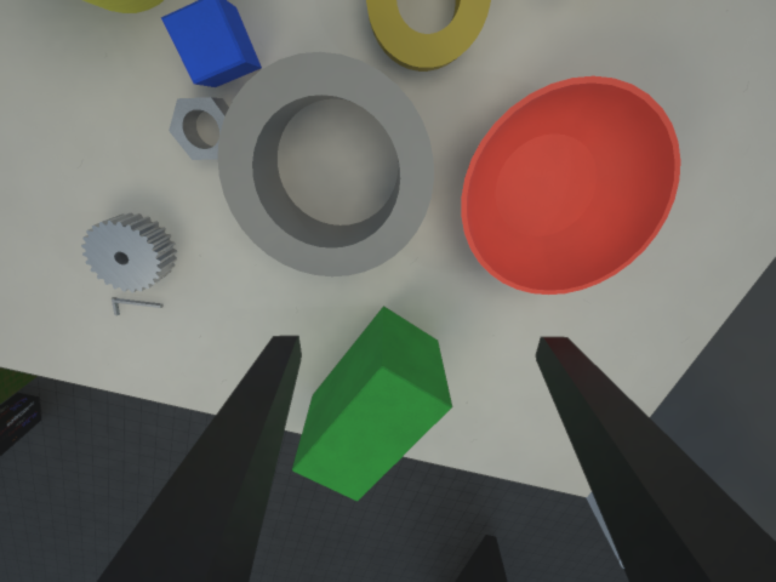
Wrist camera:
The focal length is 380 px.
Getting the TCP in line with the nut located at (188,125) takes 12 cm to the left and 4 cm up.
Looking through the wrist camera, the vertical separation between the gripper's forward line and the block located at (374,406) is 11 cm down.
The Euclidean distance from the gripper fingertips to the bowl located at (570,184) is 19 cm.
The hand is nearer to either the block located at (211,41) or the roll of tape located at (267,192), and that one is the roll of tape.
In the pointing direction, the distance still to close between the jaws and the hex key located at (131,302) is 15 cm.
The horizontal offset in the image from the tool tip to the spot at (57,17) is 19 cm to the left.
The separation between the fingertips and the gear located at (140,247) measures 22 cm.
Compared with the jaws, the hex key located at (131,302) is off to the left.
